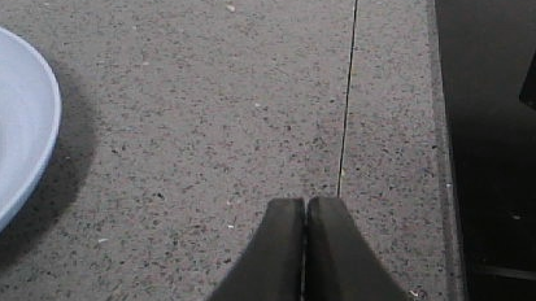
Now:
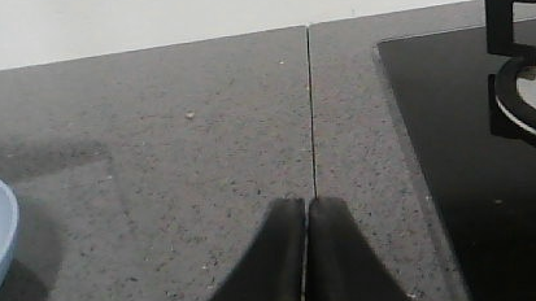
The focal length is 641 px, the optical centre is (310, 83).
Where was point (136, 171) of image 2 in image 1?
[172, 65]
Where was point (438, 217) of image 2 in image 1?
[453, 211]
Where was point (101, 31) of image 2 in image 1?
out of view
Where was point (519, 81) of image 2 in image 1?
out of view
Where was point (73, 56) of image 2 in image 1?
out of view
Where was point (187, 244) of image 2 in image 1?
[214, 170]
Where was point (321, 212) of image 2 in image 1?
on the gripper
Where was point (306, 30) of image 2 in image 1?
out of view
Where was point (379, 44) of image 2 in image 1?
out of view
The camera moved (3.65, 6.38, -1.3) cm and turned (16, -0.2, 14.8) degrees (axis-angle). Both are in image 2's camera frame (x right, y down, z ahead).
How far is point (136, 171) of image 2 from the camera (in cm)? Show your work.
In image 1: (172, 65)
Lens distortion: small
Without the rotation = (172, 65) rotated by (-16, 0.2, -14.8) degrees = (193, 283)
Shift in y = 283 - 171 = 112 px
Pixels from centre = 283 - 83 = 200 px
Depth = (focal length * move down - pixels from centre * move ahead) / shift = (641 * 6.38 - 200 * (-1.3)) / 112 = (4089.58 - (-260)) / 112 = 4349.58 / 112 = 38.8 cm
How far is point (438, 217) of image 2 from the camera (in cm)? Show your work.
In image 1: (453, 211)
Lens distortion: small
Without the rotation = (453, 211) rotated by (-16, 0.2, -14.8) degrees = (524, 364)
Shift in y = 364 - 217 = 147 px
Pixels from centre = 364 - 83 = 281 px
Depth = (focal length * move down - pixels from centre * move ahead) / shift = (641 * 6.38 - 281 * (-1.3)) / 147 = (4089.58 - (-365.3)) / 147 = 4454.88 / 147 = 30.3 cm
